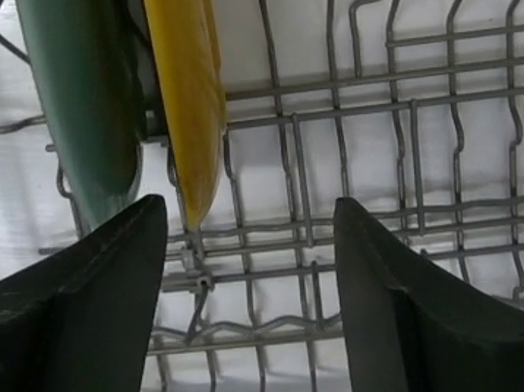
How should the gripper move sideways to get away from the yellow plate near (173,9): to the left or to the right?
1) left 2) right
=> 2)
Sideways direction to move the gripper toward the teal plate near (68,24)?
1) left 2) right
=> 1)
Would the fingertips overshoot the level of the yellow plate near (173,9) were the gripper moved 0.095 m forward along its axis?
1) Yes 2) No
=> 1)
